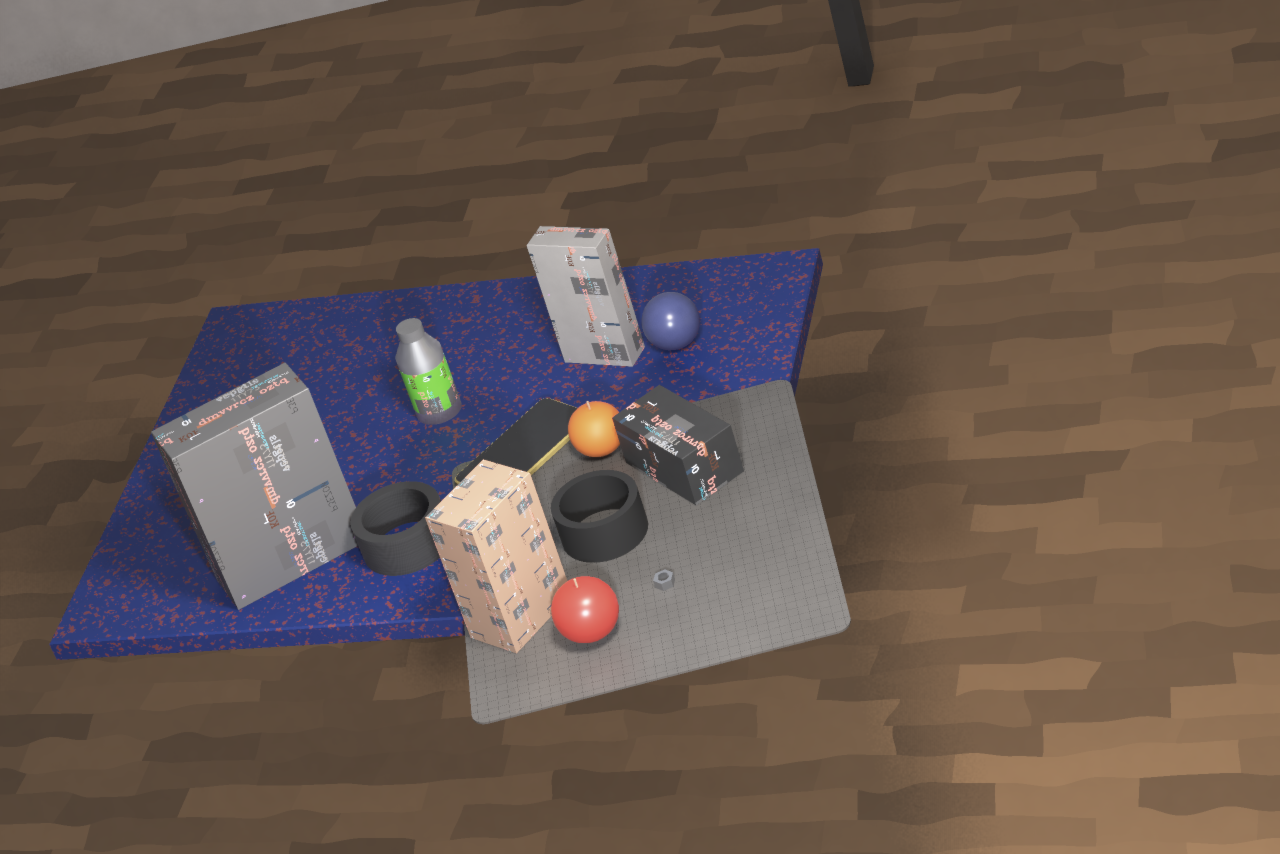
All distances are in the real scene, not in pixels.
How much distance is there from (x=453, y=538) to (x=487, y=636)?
13.6cm

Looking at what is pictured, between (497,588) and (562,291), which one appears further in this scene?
(562,291)

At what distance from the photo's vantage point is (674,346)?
3219mm

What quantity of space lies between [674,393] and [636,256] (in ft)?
4.887

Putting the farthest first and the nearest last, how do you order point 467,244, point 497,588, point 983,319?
point 467,244
point 983,319
point 497,588

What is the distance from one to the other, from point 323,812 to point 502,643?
885 mm

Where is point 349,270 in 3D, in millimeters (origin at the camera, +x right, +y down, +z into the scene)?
(-484, -261, 4712)

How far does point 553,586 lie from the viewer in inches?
114.83

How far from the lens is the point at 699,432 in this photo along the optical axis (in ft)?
9.838

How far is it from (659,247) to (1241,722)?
146.9 cm

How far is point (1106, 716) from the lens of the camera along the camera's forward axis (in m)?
3.479

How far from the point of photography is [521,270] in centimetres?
458.4

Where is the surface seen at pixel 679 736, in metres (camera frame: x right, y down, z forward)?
(0.051, 0.398, 3.637)

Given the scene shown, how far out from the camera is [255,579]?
3.058m

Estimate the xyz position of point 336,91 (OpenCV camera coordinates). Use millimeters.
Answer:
(-558, -617, 5207)

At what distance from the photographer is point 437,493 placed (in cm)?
306.2

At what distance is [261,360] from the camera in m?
3.440

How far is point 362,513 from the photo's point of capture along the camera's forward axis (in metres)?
3.067

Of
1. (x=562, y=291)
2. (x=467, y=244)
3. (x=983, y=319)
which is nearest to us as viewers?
(x=562, y=291)

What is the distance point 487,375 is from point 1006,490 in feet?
2.927

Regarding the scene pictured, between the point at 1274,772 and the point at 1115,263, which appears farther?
the point at 1115,263

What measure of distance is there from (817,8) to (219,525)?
7.573ft
